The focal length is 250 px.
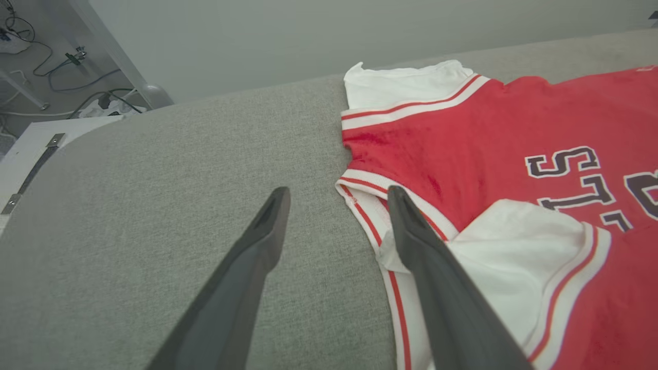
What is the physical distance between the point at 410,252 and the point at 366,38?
497 millimetres

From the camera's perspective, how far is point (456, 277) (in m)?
0.07

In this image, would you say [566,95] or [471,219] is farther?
[566,95]

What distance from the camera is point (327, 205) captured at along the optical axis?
0.644 feet

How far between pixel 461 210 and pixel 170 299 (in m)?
0.22

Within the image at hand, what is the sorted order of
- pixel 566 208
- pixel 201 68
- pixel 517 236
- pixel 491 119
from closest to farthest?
pixel 517 236
pixel 566 208
pixel 491 119
pixel 201 68

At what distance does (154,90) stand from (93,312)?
19.07 inches

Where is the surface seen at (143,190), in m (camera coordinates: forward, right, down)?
(0.219, -0.165, 0.013)

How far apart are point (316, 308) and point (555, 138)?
0.25 metres

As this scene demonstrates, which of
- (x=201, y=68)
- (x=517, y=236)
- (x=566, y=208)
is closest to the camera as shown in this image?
(x=517, y=236)

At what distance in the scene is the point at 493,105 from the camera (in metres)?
0.24

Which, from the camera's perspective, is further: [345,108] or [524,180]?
[345,108]

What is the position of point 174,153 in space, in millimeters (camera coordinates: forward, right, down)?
(241, -150, -22)

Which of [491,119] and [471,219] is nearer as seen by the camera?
[471,219]

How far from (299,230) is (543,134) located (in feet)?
0.77

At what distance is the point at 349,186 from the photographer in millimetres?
195

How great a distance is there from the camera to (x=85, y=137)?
0.948 ft

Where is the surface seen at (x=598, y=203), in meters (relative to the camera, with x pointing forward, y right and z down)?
(0.184, 0.209, 0.022)

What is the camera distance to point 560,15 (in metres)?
0.49

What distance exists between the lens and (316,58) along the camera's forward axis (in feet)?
1.66

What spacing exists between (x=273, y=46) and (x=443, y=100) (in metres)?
0.36

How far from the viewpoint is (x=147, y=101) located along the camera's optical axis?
529 mm

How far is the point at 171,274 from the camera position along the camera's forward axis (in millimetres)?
175
